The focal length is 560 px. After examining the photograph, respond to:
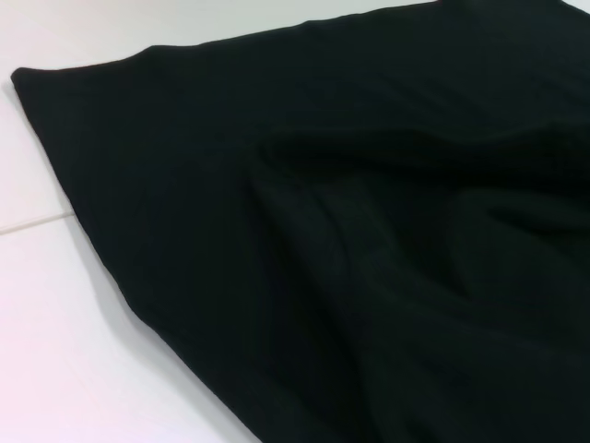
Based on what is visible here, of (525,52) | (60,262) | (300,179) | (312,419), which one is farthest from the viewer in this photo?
(525,52)

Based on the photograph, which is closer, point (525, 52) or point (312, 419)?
point (312, 419)

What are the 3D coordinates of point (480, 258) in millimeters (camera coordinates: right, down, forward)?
(98, 17, 289)

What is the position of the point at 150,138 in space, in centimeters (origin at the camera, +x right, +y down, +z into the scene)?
(-8.7, -5.4, 35.6)

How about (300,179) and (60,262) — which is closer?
(60,262)

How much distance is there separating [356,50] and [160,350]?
32.4 cm

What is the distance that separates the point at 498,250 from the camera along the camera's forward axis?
29.4cm

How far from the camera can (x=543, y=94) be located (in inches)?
16.93

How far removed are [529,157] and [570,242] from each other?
66 millimetres

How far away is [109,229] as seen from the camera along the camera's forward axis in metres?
0.297

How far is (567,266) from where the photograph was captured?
0.946 ft

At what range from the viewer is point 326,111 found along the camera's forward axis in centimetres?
39.5

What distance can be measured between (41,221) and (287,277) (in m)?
0.138

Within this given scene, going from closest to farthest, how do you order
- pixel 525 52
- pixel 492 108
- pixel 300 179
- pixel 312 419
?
pixel 312 419, pixel 300 179, pixel 492 108, pixel 525 52

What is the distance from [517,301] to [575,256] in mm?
54

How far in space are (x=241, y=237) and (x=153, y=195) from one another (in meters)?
0.062

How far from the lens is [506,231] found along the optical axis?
0.998 ft

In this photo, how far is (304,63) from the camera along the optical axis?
1.473 ft

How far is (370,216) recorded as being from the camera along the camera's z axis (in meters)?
0.306

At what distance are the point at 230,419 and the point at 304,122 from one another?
218mm

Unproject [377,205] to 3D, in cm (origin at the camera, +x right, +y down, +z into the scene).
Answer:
(5.0, -1.1, 31.9)

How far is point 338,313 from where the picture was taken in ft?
0.827

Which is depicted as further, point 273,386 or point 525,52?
point 525,52
